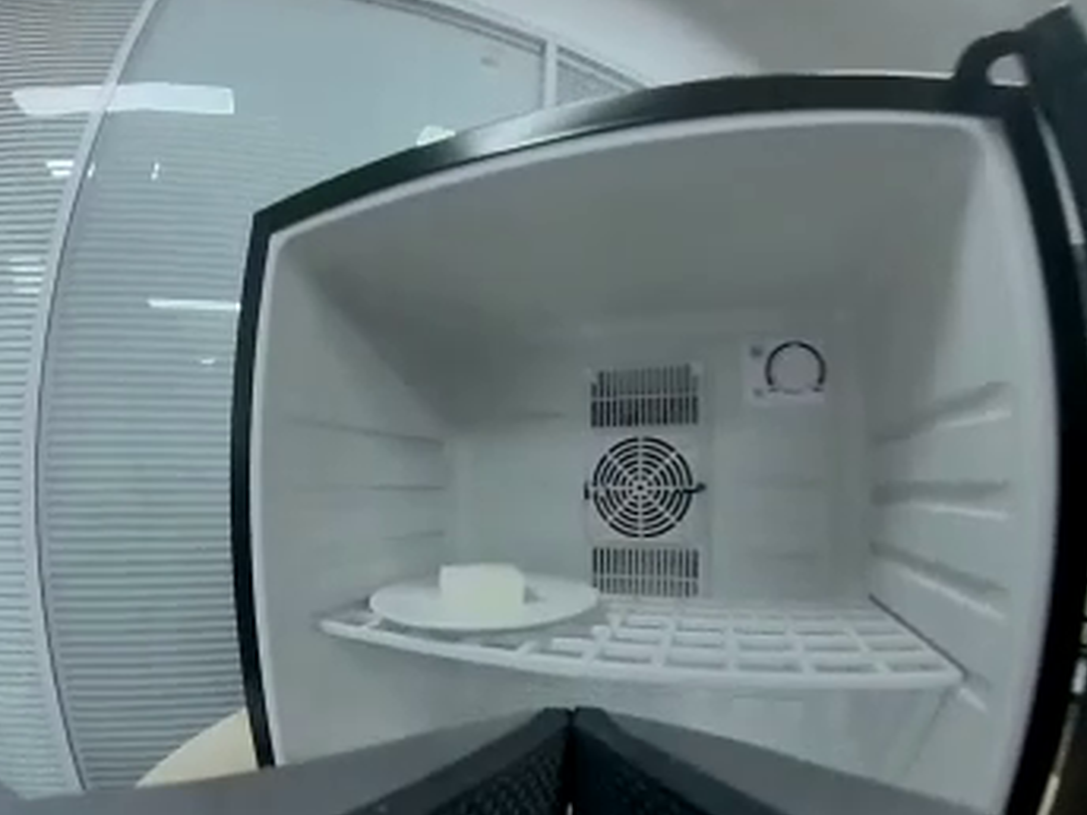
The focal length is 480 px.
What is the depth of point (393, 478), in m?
0.35
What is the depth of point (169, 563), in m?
0.76
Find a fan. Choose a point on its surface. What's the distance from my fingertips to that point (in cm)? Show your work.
Where the fingertips would meet: at (550, 707), depth ≈ 10.7 cm
Fan: at (646, 494), depth ≈ 37.6 cm
Forward = object depth − fingertip depth = 37.6 − 10.7 = 26.9 cm
Right of the fingertips ≈ 5.9 cm
Down from the fingertips ≈ -4.3 cm
Straight-line distance = √(forward² + right² + down²) = √(26.9² + 5.9² + (-4.3)²) = 27.9 cm
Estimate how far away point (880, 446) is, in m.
0.30
